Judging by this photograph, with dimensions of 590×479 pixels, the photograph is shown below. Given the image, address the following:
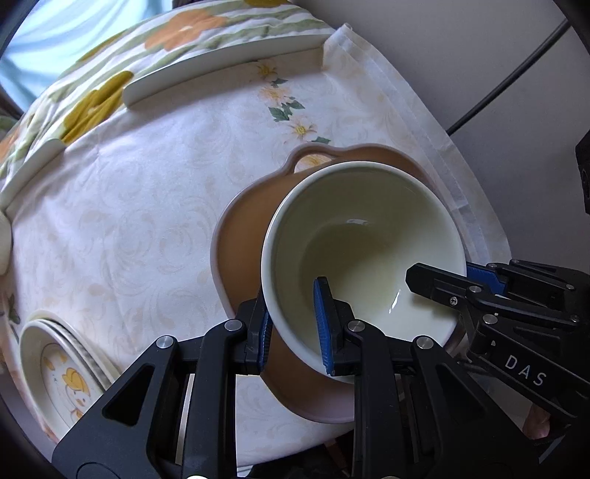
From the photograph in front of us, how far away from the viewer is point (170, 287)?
154 mm

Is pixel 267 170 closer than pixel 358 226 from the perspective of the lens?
No

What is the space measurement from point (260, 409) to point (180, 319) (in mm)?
97

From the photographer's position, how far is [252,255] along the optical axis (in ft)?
0.36

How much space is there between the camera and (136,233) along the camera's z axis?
161 millimetres

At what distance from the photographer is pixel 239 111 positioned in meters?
0.21

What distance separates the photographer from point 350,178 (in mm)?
122

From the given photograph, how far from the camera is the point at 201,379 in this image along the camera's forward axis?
0.165 feet

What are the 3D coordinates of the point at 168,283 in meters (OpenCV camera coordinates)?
(-0.100, 0.046, 0.155)

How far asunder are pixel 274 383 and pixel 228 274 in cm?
6.0

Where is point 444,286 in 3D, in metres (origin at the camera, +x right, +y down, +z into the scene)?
(0.080, 0.033, 0.100)

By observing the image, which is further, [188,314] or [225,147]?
[225,147]

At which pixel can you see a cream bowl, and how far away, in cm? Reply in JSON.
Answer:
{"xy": [365, 236], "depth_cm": 15.0}

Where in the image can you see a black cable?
[509,74]

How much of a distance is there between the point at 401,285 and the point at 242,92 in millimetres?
240

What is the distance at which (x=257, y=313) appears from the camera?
0.284ft

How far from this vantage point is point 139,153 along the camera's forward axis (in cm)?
18.0

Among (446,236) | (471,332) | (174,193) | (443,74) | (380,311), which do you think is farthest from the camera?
(443,74)

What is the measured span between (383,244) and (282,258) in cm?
7.6
